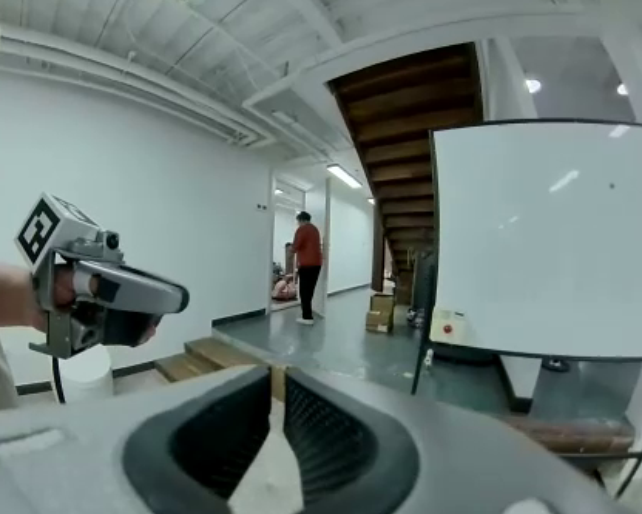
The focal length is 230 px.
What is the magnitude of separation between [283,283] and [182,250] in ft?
8.047

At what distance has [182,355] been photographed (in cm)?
193.5

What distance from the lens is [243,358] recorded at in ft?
6.257

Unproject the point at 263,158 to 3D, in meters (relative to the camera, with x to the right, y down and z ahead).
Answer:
(-0.778, -1.388, 3.022)

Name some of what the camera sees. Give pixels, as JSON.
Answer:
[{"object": "whiteboard", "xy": [556, 244]}]

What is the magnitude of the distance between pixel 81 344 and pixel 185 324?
2.288 m

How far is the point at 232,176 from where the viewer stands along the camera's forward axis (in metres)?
2.563

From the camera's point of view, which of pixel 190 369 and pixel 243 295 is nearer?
pixel 190 369

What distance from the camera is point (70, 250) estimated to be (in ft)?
0.480

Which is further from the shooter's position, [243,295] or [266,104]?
[243,295]

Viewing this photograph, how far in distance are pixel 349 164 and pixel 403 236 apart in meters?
1.613

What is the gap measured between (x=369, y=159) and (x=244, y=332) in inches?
93.01

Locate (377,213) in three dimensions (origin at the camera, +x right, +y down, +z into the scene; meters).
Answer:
(0.776, -0.583, 3.175)

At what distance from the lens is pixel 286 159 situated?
11.188 feet

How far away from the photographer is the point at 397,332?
2650mm

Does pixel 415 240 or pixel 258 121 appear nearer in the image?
pixel 258 121

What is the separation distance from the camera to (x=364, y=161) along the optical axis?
2.544 metres

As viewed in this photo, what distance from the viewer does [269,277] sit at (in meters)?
3.193
